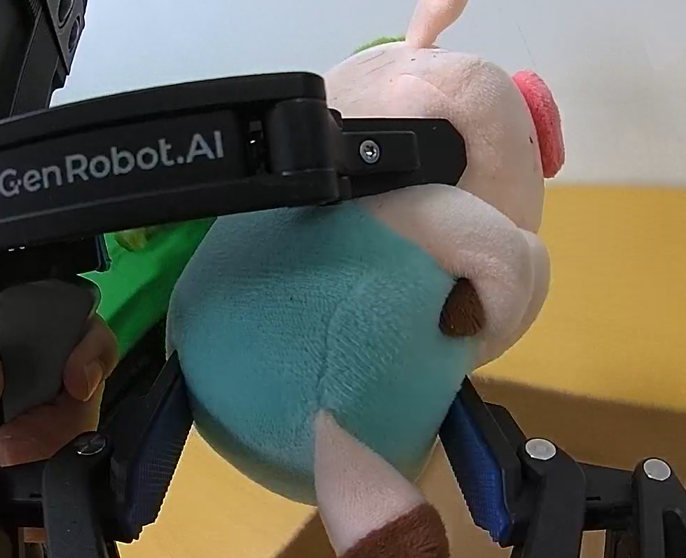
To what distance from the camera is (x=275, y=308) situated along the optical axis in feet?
0.308

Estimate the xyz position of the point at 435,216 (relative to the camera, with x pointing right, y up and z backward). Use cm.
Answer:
(2.0, 1.4, -9.2)

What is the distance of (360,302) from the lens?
8.9 cm

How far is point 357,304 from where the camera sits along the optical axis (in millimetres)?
89

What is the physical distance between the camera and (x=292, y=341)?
0.092 metres

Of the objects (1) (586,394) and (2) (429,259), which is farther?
(1) (586,394)

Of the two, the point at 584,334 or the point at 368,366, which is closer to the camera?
the point at 368,366

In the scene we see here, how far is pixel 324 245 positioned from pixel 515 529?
71 mm

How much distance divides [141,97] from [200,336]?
6.1 centimetres

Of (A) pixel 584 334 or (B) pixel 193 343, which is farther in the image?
(A) pixel 584 334

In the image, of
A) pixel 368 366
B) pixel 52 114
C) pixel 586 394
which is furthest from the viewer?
pixel 586 394

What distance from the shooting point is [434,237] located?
92mm

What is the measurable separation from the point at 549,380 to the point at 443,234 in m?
0.338

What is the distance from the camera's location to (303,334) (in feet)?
0.298

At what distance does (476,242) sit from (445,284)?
1.2 cm

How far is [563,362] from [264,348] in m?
0.367

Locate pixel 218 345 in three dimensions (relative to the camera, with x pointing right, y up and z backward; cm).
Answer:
(-2.9, -1.6, -9.9)

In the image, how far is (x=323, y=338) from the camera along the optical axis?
0.089 metres

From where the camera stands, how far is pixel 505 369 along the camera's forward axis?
1.303 feet

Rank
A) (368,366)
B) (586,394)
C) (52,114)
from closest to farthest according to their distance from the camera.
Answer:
(52,114) → (368,366) → (586,394)

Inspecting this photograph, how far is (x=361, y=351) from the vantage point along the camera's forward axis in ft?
0.292

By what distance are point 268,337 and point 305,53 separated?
2.273 ft

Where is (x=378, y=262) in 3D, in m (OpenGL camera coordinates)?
(0.008, 0.003, -0.090)
